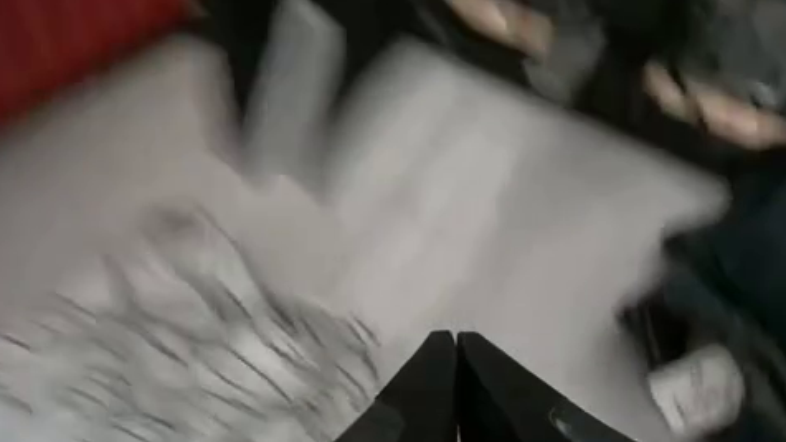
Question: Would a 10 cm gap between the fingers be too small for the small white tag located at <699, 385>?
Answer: no

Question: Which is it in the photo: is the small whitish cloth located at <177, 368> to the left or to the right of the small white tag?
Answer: left

